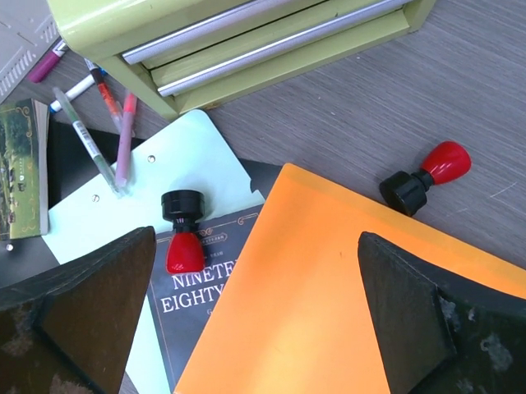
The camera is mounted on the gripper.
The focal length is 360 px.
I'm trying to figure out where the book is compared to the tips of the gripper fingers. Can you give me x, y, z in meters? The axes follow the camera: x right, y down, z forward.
(0.072, 0.078, 0.167)
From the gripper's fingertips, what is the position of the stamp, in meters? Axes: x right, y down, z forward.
(-0.068, 0.014, 0.180)
